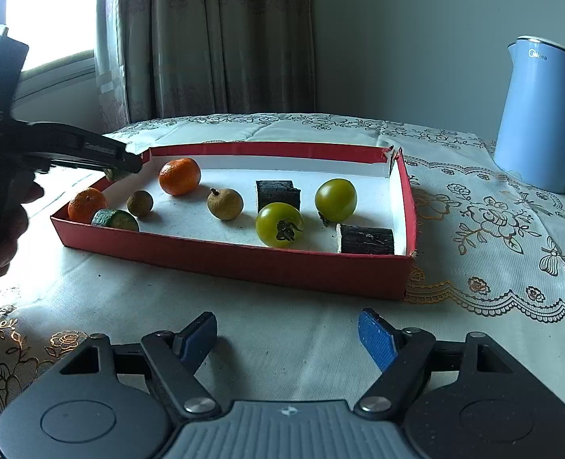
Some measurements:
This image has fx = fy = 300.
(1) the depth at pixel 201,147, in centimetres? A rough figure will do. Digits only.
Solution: 36
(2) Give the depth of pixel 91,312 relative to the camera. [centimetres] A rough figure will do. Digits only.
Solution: 17
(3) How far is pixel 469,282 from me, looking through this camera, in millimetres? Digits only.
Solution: 182
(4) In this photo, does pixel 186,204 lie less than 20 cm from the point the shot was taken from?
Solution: no
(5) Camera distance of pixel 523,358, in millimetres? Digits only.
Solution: 121
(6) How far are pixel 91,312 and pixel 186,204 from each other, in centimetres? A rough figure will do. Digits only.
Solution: 15
